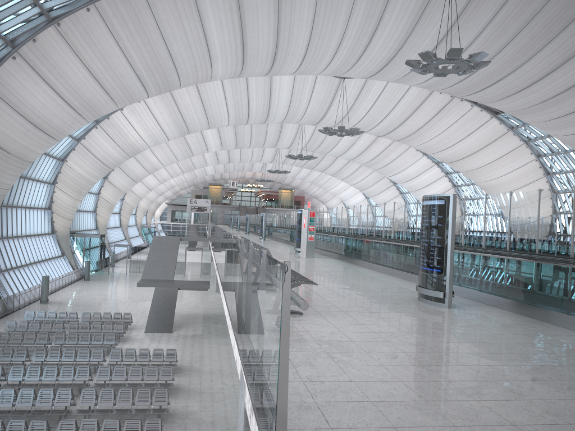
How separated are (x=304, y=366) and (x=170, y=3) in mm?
24332

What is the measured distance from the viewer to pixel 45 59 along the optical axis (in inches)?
980

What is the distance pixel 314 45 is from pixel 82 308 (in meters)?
22.3

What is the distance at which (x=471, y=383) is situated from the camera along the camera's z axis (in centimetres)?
417

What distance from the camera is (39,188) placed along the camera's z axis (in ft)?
135

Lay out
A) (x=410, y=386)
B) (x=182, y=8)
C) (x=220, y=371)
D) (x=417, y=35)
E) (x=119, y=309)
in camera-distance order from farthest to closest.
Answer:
(x=119, y=309) > (x=417, y=35) > (x=182, y=8) > (x=220, y=371) > (x=410, y=386)

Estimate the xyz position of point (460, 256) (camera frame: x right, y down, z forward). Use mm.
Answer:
(3478, 829, 9997)

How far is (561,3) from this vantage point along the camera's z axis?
26767 millimetres

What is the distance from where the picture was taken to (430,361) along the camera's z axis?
4806mm

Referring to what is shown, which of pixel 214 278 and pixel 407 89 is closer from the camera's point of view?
pixel 407 89

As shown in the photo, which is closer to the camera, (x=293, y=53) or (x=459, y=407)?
(x=459, y=407)

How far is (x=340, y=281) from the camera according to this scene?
1131cm

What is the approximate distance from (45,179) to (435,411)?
43.6 meters

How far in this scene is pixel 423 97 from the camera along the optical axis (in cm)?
4582

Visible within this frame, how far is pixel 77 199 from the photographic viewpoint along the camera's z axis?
1855 inches

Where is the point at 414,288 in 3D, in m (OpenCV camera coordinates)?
(2.72, 1.56, 10.63)

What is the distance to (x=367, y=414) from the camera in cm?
335

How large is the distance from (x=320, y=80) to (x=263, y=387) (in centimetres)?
4321

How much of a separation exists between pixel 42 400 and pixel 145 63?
18798mm

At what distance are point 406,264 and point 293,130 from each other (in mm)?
53145

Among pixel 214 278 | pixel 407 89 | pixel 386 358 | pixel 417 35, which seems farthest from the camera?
pixel 214 278

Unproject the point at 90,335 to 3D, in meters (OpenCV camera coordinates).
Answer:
(-8.87, 5.43, 22.44)

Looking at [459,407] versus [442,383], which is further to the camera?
[442,383]
